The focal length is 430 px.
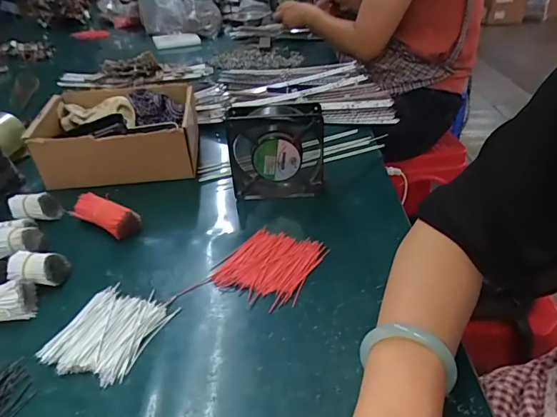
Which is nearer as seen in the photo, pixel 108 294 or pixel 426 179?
pixel 108 294

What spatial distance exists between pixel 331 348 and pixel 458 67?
0.95 metres

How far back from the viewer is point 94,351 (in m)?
0.38

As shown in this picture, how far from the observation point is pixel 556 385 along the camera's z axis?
0.38 meters

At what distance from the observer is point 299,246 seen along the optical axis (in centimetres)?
48.9

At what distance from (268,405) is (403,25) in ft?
3.26

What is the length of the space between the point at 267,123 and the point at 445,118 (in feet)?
2.35

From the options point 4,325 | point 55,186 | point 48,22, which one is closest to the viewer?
point 4,325

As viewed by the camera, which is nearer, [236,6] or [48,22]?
[48,22]

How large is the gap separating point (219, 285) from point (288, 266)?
0.08 meters

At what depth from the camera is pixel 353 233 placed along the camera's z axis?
513 millimetres

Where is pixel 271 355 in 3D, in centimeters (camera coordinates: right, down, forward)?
(-0.7, 12.9, 37.8)

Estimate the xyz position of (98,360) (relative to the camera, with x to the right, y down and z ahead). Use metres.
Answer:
(-0.156, 0.133, 0.374)

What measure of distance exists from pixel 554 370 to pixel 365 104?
50.9 cm

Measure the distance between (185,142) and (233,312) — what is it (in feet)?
0.87

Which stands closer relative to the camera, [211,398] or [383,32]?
[211,398]

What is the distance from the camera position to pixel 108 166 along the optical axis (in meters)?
0.59

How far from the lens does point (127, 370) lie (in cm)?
37.0

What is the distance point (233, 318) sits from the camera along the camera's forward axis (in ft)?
1.35

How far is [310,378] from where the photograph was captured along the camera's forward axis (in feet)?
1.17

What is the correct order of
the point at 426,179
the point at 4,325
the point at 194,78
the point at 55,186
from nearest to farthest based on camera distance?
the point at 4,325
the point at 55,186
the point at 194,78
the point at 426,179

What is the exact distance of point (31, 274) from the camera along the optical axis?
439 millimetres

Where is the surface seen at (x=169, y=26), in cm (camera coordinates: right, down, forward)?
(-35.1, -58.8, 138.4)
